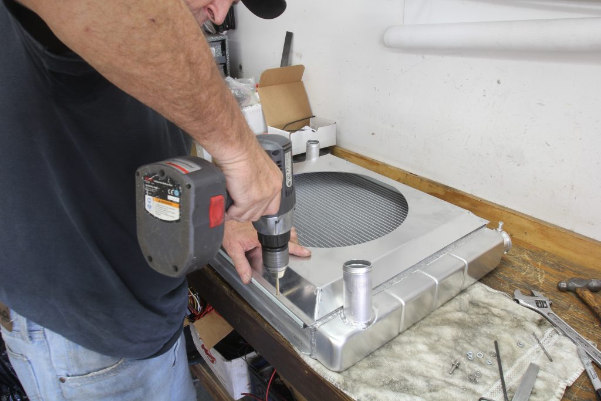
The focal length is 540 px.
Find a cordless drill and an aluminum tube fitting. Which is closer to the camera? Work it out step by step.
Cordless drill: pixel (202, 211), depth: about 65.2 cm
Aluminum tube fitting: pixel (357, 293), depth: about 79.3 cm
Depths: 65.2 < 79.3
Closer: cordless drill
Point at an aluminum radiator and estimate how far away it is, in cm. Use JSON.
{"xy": [375, 260], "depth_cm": 91.1}
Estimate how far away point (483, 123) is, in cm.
114.2
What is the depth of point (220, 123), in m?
0.654
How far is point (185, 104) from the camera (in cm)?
61.1
